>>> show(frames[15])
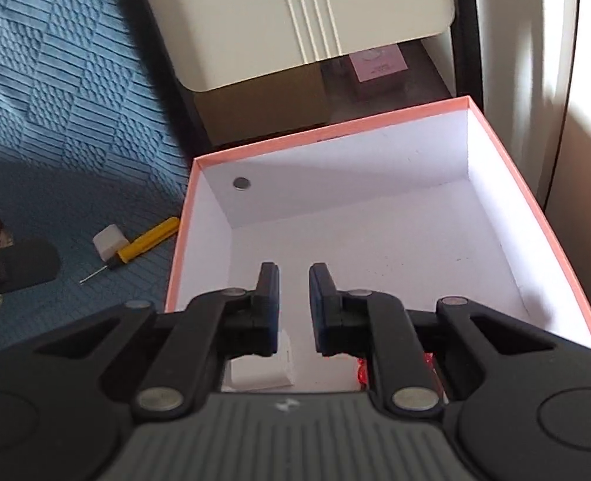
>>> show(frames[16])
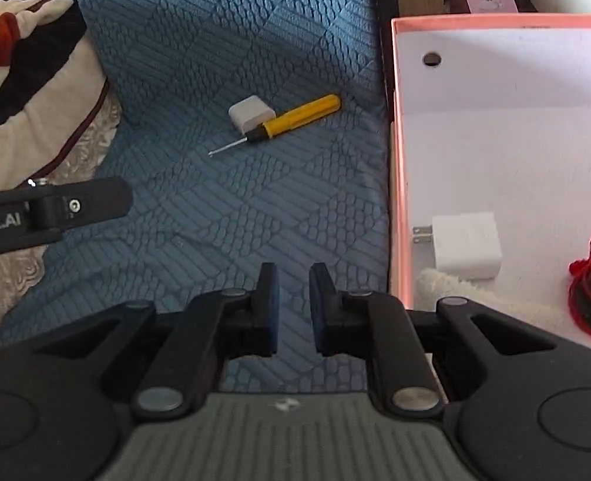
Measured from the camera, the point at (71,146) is 46.0 centimetres away.
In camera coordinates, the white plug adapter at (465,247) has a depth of 30.8 centimetres.
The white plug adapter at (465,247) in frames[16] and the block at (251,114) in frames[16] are 28.2 centimetres apart.
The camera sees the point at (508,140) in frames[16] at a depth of 39.7 centimetres.
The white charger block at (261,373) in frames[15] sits 37.2 centimetres from the camera.
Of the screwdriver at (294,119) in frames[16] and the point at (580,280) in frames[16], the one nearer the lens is the point at (580,280) in frames[16].
